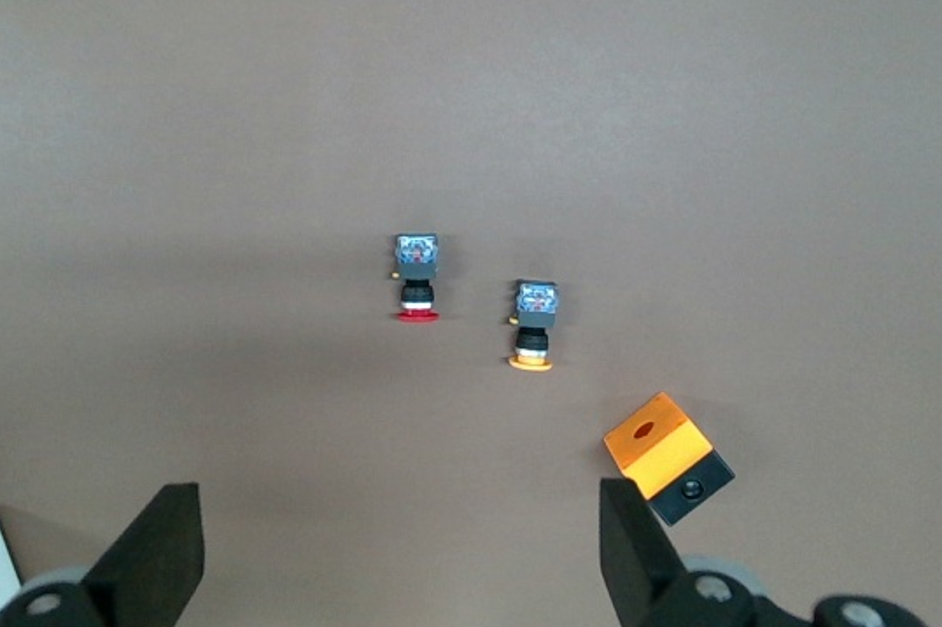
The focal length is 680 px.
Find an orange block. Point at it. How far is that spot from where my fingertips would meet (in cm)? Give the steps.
Where the fingertips would meet: pixel (400, 493), depth ≈ 16.4 cm
Orange block: pixel (653, 449), depth ≈ 55.7 cm
Forward = object depth − fingertip depth = 55.7 − 16.4 = 39.3 cm
Right of the fingertips ≈ 18.3 cm
Down from the fingertips ≈ 10.8 cm
Distance = √(forward² + right² + down²) = √(39.3² + 18.3² + 10.8²) = 44.7 cm
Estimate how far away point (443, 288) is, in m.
0.62
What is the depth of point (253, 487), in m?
0.64
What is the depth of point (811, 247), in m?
0.61
